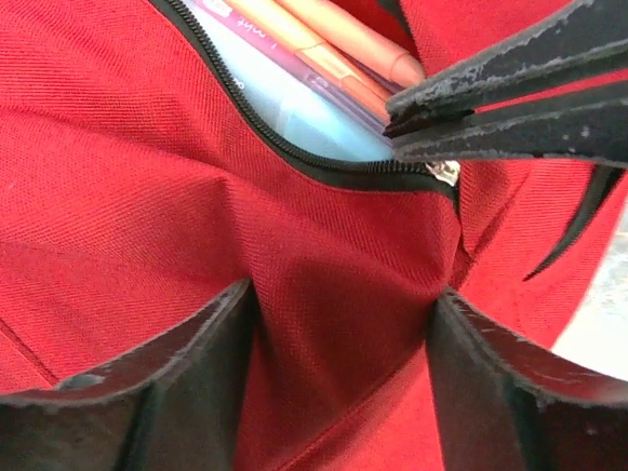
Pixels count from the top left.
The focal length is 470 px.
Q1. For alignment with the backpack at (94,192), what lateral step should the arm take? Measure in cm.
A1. From here, 7.6 cm to the left.

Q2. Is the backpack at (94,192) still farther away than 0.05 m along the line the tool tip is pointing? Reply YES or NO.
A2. NO.

